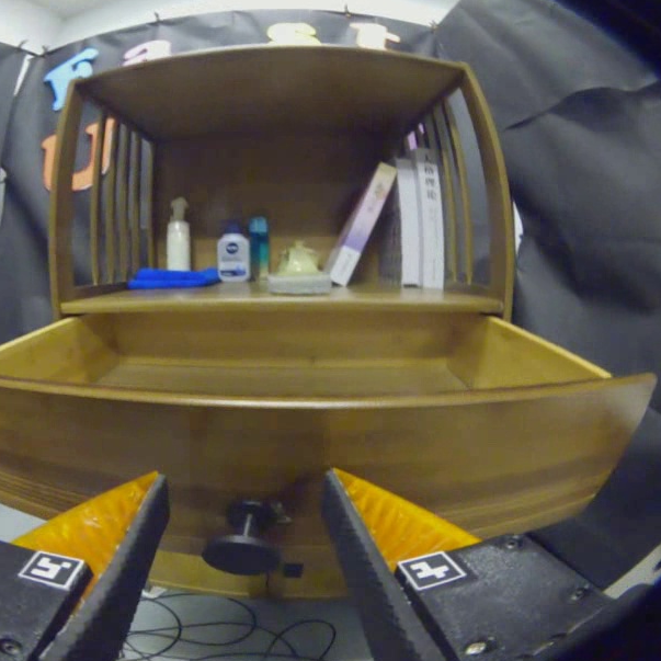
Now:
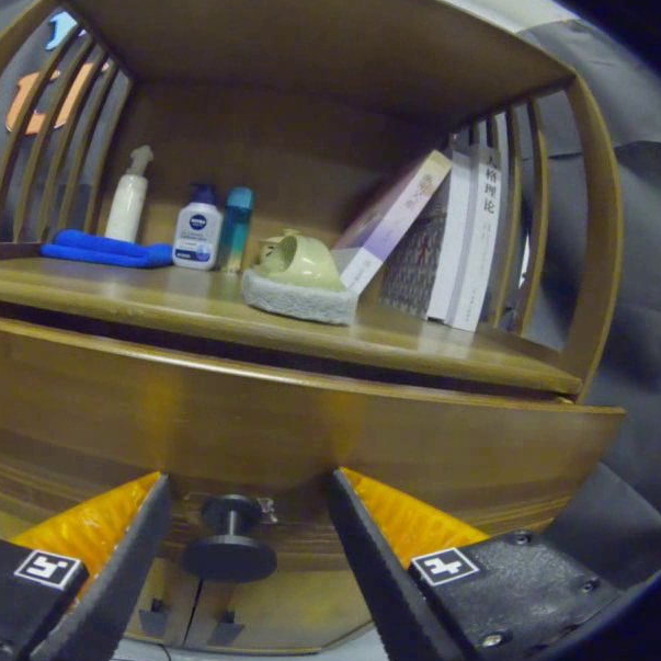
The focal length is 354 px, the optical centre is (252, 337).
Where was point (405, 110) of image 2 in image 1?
[361, 128]
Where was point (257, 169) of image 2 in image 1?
[264, 199]
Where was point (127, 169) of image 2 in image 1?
[171, 216]
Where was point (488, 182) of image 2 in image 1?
[427, 176]
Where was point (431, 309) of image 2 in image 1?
[404, 279]
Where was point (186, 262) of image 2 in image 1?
[230, 278]
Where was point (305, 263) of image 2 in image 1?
[295, 265]
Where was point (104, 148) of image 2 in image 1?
[148, 201]
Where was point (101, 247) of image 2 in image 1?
[170, 277]
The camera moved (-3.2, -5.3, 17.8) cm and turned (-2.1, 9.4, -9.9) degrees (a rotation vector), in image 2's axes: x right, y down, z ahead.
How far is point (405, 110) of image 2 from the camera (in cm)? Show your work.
In image 1: (361, 128)
Lens distortion: too large to triangulate
Estimated depth: about 39.5 cm
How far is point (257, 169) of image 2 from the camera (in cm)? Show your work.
In image 1: (264, 199)
Lens distortion: too large to triangulate
Estimated depth: about 47.1 cm
